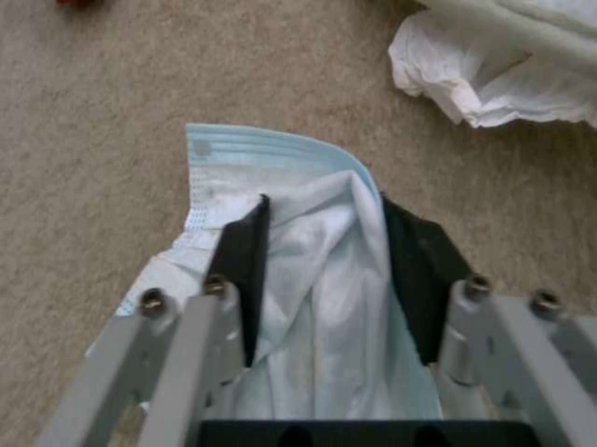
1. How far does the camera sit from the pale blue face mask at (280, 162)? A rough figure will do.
13 cm.
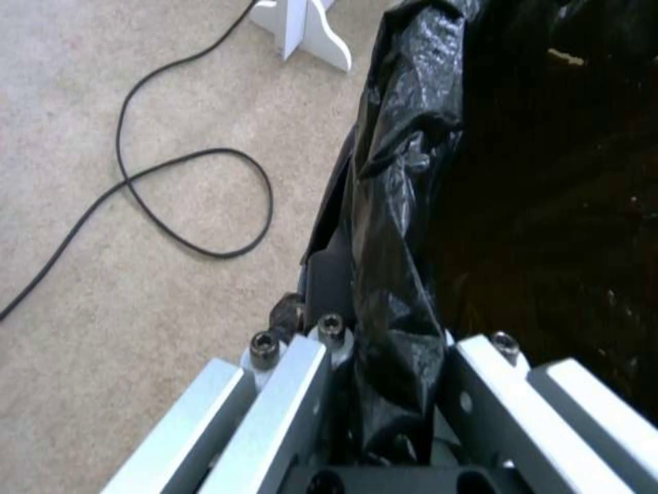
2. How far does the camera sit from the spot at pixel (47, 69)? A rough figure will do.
69 cm.
